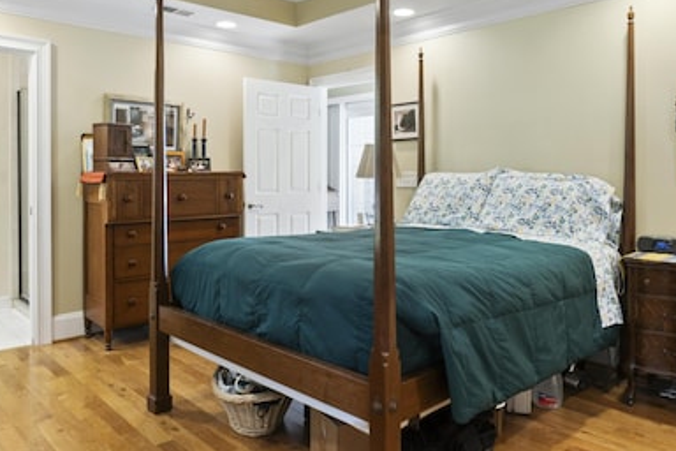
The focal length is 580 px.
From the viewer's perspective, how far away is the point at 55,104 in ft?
14.1

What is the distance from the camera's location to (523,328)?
93.6 inches

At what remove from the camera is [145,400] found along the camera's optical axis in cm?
324

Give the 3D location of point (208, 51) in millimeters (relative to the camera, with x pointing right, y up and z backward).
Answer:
(-1129, 1533, -5076)

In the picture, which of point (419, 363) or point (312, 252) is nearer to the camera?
point (419, 363)

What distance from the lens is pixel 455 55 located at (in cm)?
436

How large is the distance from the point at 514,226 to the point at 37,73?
3.48 meters

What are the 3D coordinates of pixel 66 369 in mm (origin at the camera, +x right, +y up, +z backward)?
(-1650, -860, -3799)

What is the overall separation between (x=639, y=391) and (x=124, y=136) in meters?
3.76

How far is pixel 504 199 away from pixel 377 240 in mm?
2095

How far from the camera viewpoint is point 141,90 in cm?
469

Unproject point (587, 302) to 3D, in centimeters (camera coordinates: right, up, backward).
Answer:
(123, -37, -283)

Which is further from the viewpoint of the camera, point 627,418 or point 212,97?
point 212,97

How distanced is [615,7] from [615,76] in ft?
1.42

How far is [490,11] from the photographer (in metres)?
4.04

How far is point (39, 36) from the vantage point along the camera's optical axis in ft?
13.8

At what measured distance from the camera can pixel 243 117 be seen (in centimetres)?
510

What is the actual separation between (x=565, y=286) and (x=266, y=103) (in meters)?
3.31

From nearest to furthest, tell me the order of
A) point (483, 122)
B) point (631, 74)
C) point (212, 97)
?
point (631, 74) < point (483, 122) < point (212, 97)

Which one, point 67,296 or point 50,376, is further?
point 67,296

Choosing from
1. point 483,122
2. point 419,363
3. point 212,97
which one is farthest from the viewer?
point 212,97

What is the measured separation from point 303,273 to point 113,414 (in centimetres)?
141

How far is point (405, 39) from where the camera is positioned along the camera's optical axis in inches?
184
